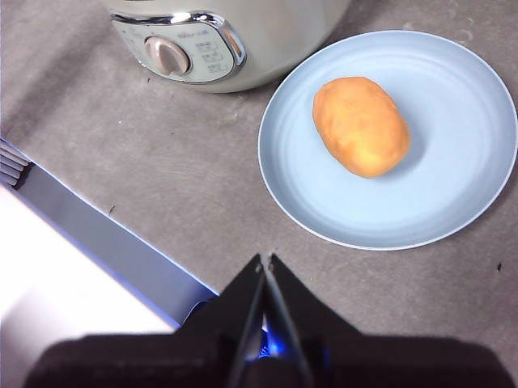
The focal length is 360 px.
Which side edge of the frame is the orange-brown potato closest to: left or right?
right

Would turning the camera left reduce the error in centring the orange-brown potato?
no

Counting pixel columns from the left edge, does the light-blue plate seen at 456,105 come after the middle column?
yes

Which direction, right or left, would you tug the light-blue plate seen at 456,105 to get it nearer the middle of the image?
left

